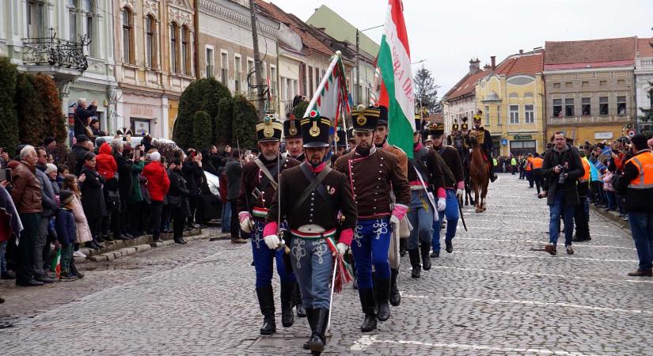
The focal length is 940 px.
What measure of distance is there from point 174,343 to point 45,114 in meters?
15.0

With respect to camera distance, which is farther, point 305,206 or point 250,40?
point 250,40

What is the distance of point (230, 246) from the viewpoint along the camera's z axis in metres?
18.4

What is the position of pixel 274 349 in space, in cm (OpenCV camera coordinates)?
(-46, 151, 830)

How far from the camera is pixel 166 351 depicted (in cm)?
826

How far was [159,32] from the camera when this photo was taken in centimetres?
3819

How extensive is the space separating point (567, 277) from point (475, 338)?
444 centimetres

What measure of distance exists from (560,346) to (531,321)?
1.18 metres

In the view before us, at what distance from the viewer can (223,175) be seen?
66.5 ft

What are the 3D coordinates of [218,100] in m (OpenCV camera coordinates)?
(-3.79, -2.72, 33.25)

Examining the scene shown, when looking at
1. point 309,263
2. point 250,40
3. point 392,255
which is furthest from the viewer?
point 250,40

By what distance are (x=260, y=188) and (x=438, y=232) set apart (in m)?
5.98

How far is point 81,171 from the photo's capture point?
1577 cm

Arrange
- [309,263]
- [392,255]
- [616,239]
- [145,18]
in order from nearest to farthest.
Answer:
[309,263], [392,255], [616,239], [145,18]

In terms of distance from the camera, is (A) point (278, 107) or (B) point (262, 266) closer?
(B) point (262, 266)

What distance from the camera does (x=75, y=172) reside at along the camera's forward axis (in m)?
16.5

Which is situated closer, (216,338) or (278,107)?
(216,338)

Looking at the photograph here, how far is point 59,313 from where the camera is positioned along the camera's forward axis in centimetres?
1062

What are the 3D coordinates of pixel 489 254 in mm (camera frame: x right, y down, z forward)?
(2666, 1249, 15438)

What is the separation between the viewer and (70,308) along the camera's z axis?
11.0 m

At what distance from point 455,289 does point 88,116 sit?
1251 centimetres

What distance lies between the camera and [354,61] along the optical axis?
74.8 metres

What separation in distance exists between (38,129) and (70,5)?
34.7ft
